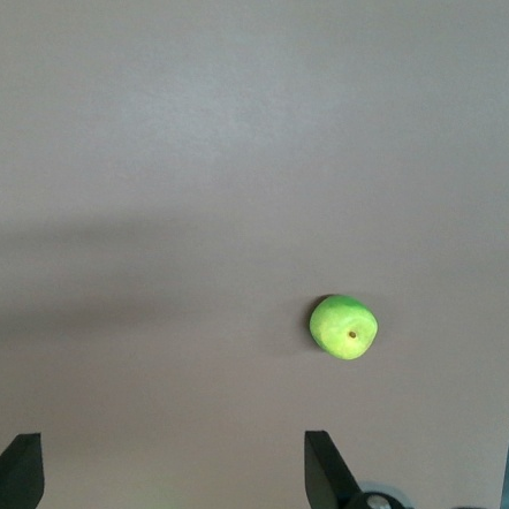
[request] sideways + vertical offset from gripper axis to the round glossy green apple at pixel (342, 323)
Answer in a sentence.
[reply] You'd move 0.188 meters to the right and 0.041 meters down.
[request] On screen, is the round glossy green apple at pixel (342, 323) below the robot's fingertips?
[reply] No.
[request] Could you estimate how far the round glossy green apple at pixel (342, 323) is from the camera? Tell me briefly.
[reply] Estimated at 0.553 meters.
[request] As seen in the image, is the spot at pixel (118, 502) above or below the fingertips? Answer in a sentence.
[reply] The spot at pixel (118, 502) appears below the fingertips in the image.
